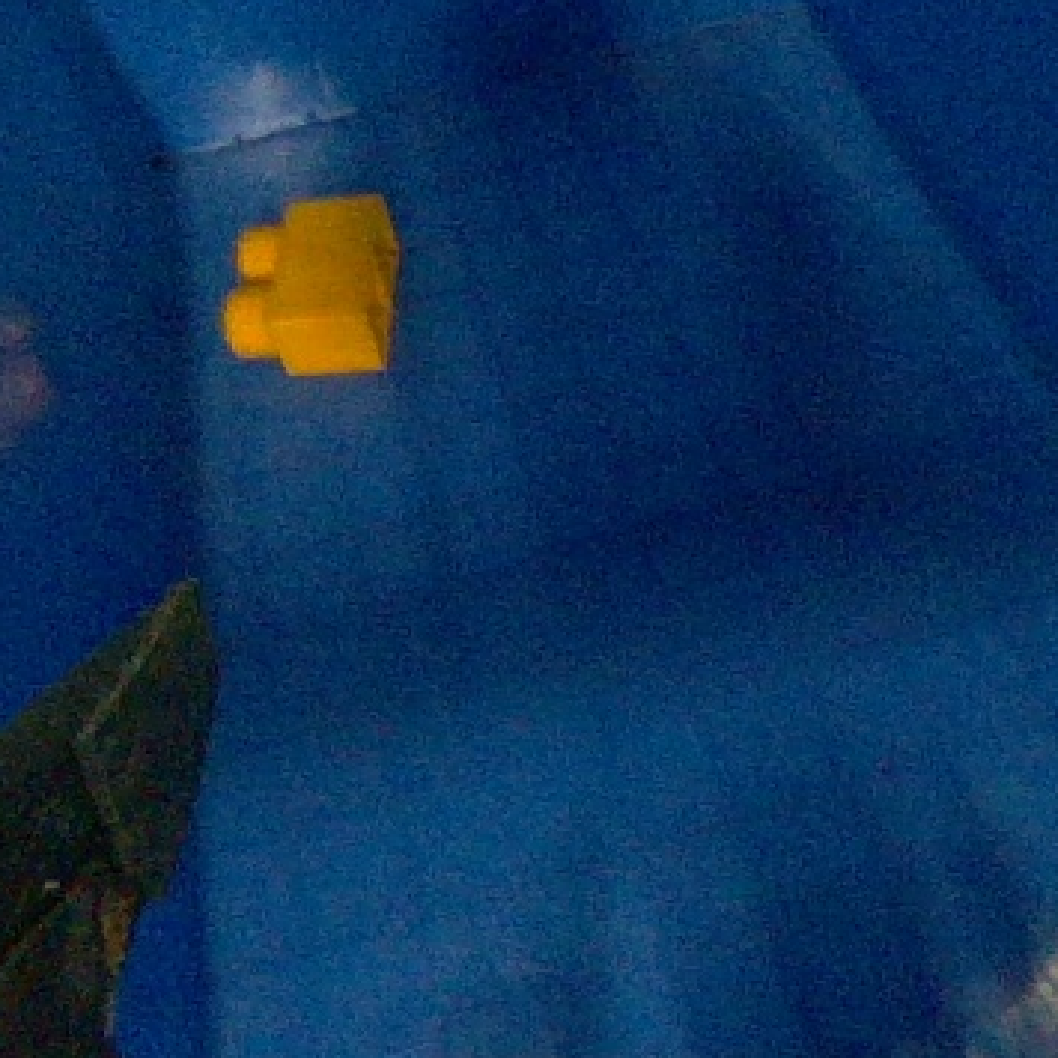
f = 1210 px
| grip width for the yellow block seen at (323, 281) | 5.9 cm |
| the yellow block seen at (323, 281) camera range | 44.1 cm |
